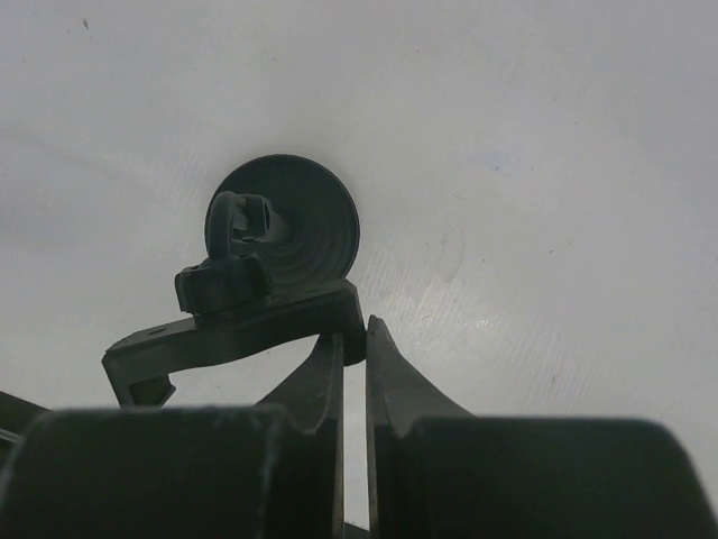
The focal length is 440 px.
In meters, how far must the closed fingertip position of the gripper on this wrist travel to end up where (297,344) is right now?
0.191

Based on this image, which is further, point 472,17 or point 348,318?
point 472,17

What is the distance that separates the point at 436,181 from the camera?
0.332 meters

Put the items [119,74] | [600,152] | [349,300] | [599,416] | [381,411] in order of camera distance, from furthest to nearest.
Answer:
[600,152] > [119,74] > [349,300] > [381,411] > [599,416]

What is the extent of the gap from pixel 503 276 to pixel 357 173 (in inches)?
5.42

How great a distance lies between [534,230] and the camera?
34.0cm

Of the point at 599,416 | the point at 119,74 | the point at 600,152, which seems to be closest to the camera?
the point at 599,416

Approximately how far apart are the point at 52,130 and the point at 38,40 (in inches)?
2.46

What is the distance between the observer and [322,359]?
4.13 inches

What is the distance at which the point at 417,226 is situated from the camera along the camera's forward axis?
333 mm

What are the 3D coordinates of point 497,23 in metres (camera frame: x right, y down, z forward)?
(0.104, -0.191, 0.329)

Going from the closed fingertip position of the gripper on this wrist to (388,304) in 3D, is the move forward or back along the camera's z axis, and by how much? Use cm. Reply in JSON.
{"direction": "forward", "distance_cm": 18.5}

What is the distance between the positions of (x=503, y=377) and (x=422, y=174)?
171 millimetres

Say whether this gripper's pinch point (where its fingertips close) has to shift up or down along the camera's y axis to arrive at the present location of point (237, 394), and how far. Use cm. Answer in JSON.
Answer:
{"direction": "down", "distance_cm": 7.3}

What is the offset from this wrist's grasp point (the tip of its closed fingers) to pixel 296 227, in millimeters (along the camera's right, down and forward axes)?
(-44, -52, 166)

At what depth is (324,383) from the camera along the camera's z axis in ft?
0.294

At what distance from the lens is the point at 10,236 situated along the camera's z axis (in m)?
0.313

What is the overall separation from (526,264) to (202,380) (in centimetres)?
26.4

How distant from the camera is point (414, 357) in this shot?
1.111 ft

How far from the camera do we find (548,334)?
0.345m

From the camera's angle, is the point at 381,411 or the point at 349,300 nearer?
the point at 381,411

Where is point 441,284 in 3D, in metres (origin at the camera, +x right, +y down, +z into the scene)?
(0.062, 0.007, 0.337)

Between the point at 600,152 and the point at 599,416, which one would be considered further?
the point at 600,152

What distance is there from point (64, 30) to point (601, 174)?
0.412 metres

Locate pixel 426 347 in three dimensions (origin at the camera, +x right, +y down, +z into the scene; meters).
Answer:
(0.051, 0.056, 0.339)

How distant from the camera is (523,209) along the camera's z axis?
33.8cm

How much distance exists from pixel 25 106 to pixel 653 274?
0.490 metres
